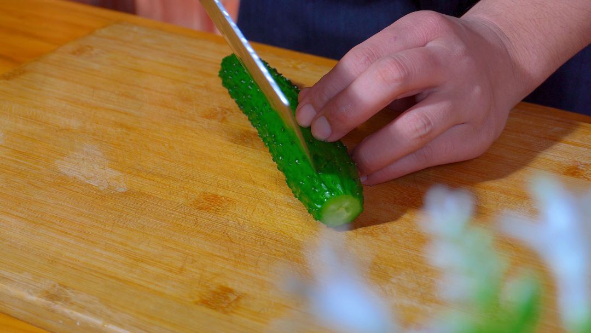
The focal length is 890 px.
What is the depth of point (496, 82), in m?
0.61
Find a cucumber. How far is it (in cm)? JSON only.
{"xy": [289, 155], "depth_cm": 55.9}
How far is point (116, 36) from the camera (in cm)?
74.0
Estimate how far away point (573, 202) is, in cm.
56.9
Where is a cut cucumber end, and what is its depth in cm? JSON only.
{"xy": [340, 210], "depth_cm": 53.5}
